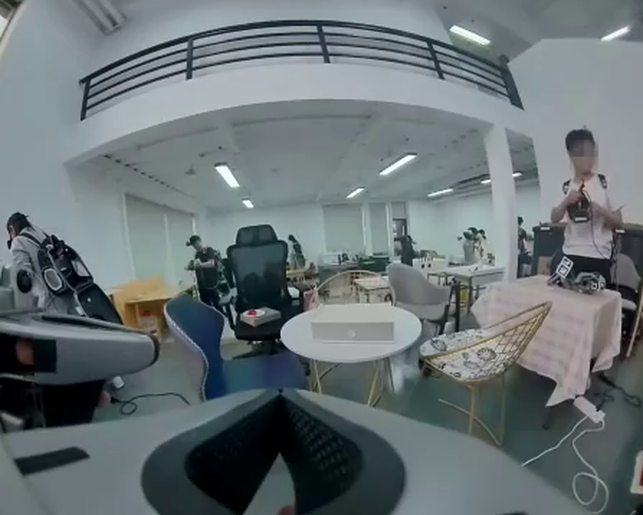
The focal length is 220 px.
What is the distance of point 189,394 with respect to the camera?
122.9 cm

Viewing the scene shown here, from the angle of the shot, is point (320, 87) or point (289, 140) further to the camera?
point (289, 140)

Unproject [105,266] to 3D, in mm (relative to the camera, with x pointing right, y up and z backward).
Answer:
(-2943, -37, -2123)

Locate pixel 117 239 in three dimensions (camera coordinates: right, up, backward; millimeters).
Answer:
(-3066, 376, -2455)

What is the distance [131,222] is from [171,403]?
3367mm

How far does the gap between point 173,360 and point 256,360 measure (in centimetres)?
164.7

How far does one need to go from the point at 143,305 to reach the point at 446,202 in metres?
7.391

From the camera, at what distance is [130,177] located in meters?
2.775

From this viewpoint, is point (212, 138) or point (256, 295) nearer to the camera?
point (256, 295)

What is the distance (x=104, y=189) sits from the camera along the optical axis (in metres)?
2.181

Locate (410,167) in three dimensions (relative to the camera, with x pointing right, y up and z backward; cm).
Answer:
(213.2, 213.7, -499.0)

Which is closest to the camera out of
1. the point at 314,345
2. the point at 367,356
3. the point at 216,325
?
the point at 367,356

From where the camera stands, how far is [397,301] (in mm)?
1486

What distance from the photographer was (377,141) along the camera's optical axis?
3.604m

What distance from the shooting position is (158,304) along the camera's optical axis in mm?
2654

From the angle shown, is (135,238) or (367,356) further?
(135,238)

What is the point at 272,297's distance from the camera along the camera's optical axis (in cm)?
174.6

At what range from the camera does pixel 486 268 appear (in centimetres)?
257.8

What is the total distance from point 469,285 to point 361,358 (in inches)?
101.60

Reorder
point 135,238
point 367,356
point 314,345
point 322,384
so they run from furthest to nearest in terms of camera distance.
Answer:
1. point 135,238
2. point 322,384
3. point 314,345
4. point 367,356

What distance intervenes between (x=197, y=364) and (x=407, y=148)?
464.8 cm

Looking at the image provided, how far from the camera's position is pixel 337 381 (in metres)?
1.392

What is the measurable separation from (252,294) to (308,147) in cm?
295.1
